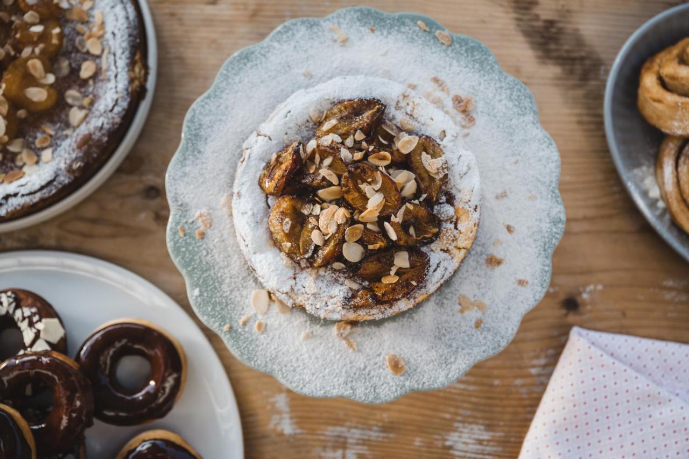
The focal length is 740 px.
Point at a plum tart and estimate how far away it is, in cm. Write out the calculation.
Pixel: (356, 198)
Endpoints: (245, 252), (465, 149)
Apparent size = √((465 − 245)² + (252 − 149)²) = 243 px
Real size ≈ 17.0 cm
Distance from the camera = focal length × real size ÷ apparent size = 740 × 17.0 ÷ 243 = 51.8 cm
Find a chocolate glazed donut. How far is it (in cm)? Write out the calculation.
Pixel: (142, 346)
Endpoints: (104, 324), (162, 417)
Apparent size = √((162 − 104)² + (417 − 324)²) = 110 px
Real size ≈ 8.8 cm
Distance from the camera = focal length × real size ÷ apparent size = 740 × 8.8 ÷ 110 = 59.2 cm
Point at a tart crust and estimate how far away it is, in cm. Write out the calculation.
Pixel: (331, 280)
Endpoints: (240, 247), (468, 150)
Apparent size = √((468 − 240)² + (247 − 150)²) = 248 px
Real size ≈ 17.4 cm
Distance from the camera = focal length × real size ÷ apparent size = 740 × 17.4 ÷ 248 = 51.9 cm
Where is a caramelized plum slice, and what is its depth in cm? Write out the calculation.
Pixel: (382, 272)
Endpoints: (352, 298), (428, 258)
Apparent size = √((428 − 352)² + (298 − 258)²) = 86 px
Real size ≈ 5.9 cm
Distance from the camera = focal length × real size ÷ apparent size = 740 × 5.9 ÷ 86 = 50.8 cm
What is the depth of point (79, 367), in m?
0.597
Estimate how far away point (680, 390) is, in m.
0.641
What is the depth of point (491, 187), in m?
0.561
